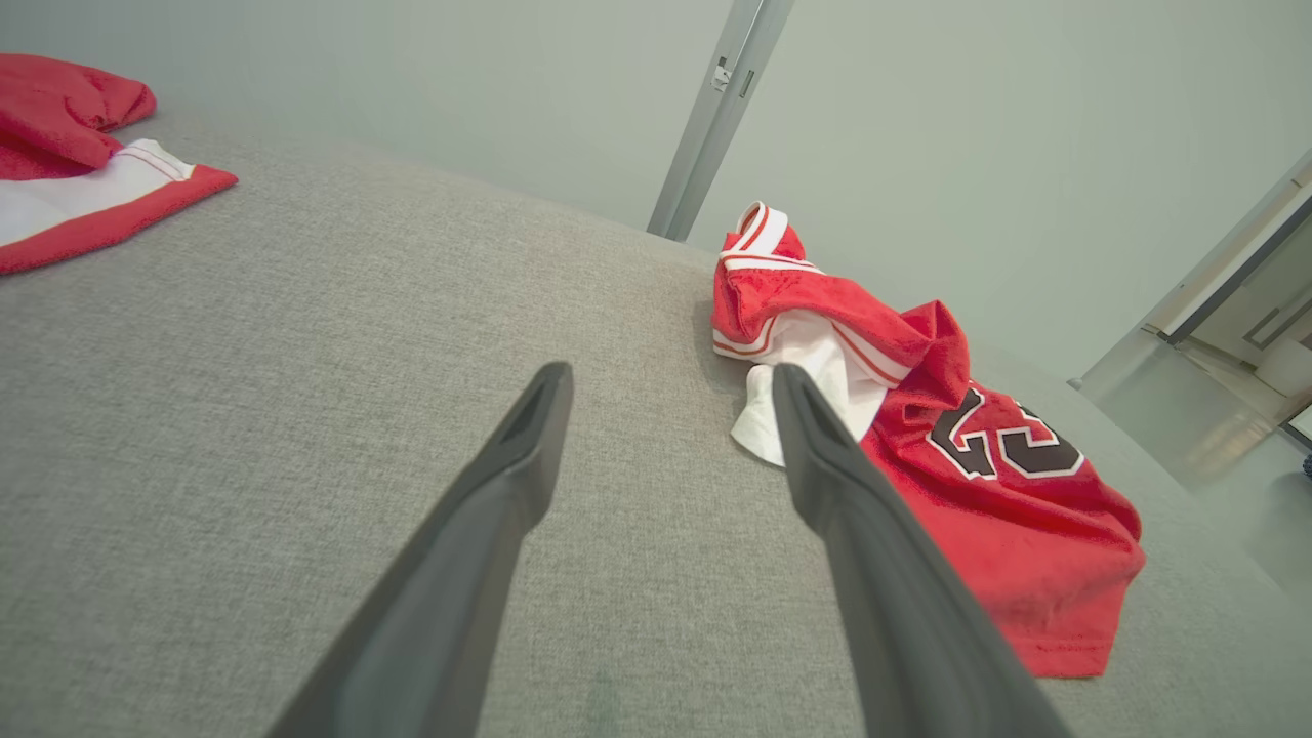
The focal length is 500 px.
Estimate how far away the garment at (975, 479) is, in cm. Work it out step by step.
True size ≈ 27.5 cm
Endpoints: (716, 275), (1122, 595)
Size in the image = √((1122 − 716)² + (595 − 275)²) = 517 px
Depth = focal length × true size ÷ size in the image = 500 × 27.5 ÷ 517 = 26.6 cm
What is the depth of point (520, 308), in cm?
27.4
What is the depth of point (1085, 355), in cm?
104.5
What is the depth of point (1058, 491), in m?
0.274
